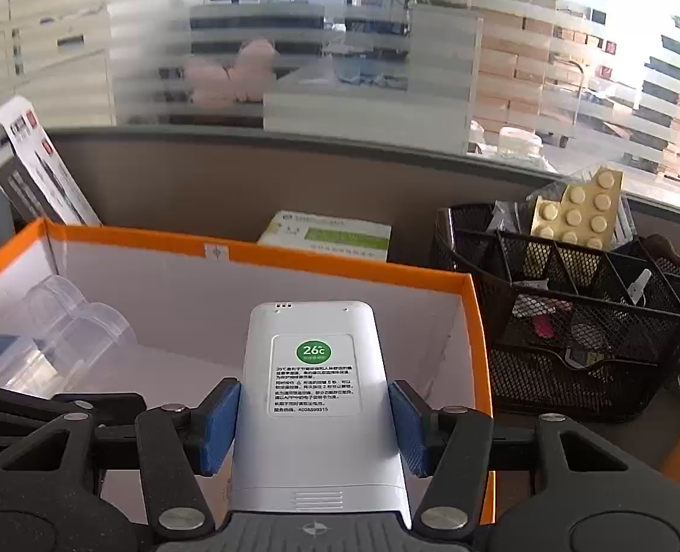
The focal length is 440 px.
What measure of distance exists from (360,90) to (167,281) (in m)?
0.189

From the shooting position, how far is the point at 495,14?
0.835 ft

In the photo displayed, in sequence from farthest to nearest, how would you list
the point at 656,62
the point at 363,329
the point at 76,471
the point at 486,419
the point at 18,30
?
the point at 18,30 → the point at 656,62 → the point at 363,329 → the point at 486,419 → the point at 76,471

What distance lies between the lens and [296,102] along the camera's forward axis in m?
0.316

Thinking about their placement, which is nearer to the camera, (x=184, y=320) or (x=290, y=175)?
(x=184, y=320)

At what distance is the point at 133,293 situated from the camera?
0.912ft

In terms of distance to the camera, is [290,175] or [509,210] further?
[290,175]

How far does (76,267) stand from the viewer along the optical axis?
0.273 metres

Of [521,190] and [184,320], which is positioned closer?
[184,320]

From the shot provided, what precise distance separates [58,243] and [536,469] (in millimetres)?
306

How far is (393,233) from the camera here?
34.9 cm

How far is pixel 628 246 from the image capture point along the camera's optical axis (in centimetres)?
29.9

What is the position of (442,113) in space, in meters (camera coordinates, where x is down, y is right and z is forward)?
(-0.117, 0.075, 0.301)

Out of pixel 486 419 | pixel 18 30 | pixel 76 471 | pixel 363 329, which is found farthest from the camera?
pixel 18 30

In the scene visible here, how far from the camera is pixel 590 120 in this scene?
27.9 cm

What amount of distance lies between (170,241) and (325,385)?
15.8cm

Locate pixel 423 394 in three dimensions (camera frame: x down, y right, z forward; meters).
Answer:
(0.077, 0.056, 0.284)

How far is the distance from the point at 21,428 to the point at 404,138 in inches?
11.68

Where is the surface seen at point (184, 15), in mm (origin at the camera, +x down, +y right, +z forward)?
(-202, -116, 287)

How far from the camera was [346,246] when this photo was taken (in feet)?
1.051

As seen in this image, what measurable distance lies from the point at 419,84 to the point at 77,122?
1.008ft

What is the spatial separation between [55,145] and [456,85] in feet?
1.191

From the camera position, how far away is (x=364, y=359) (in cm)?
14.7
